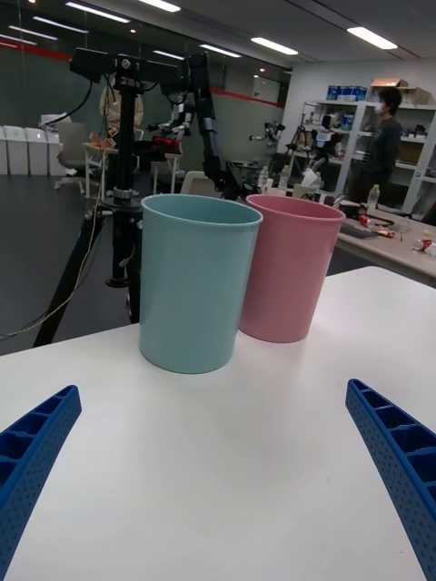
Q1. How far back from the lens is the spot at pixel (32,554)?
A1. About 28.0cm.

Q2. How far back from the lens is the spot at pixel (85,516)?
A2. About 31.2cm.

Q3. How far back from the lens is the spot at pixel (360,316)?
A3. About 76.0cm.

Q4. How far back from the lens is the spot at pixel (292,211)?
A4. About 66.3cm.

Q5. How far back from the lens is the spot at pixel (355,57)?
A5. About 663.1cm.

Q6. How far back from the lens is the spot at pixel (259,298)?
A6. About 59.2cm.

